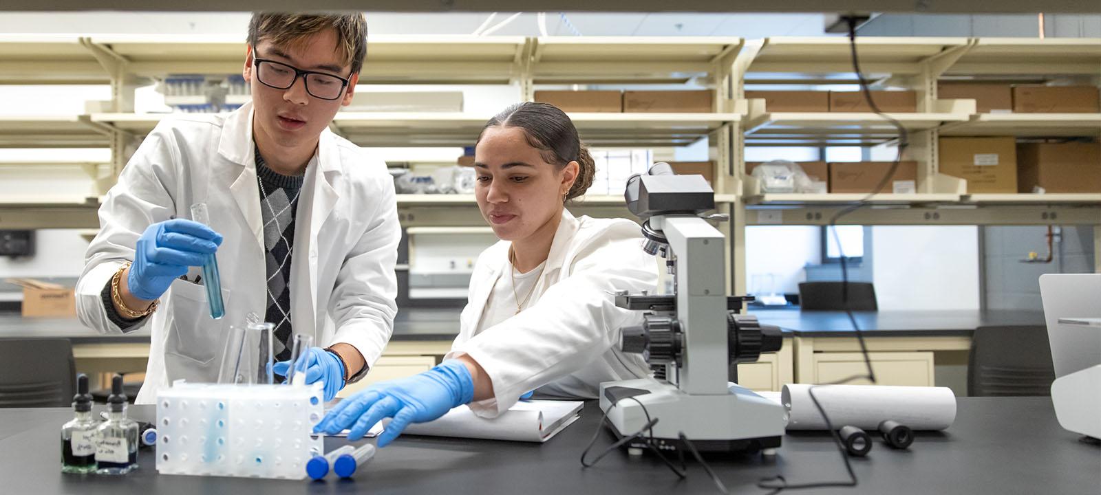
| width (the microscope) (cm) | 17.2 |
| the rolled white paper overall length (cm) | 21.6 |
| the microscope measured length (cm) | 31.7 |
